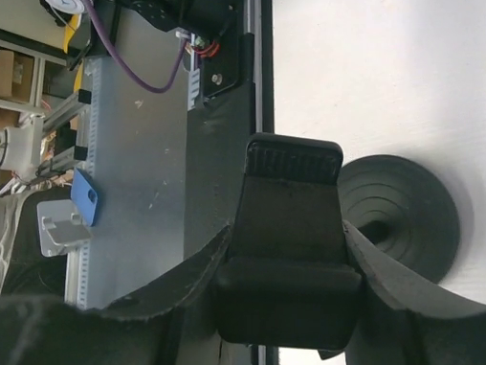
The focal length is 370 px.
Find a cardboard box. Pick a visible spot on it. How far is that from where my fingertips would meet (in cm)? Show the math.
Where the fingertips would meet: at (287, 230), depth ≈ 14.9 cm
Cardboard box: at (14, 66), depth ≈ 199.5 cm
Forward = object depth - fingertip depth = 199.5 - 14.9 = 184.6 cm
Right of the fingertips ≈ -149.1 cm
Down from the fingertips ≈ -66.3 cm
Distance = sqrt(forward^2 + right^2 + down^2) = sqrt(184.6^2 + (-149.1)^2 + (-66.3)^2) = 246.4 cm
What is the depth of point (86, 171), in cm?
75.1
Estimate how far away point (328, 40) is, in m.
0.369
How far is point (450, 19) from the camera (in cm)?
28.9
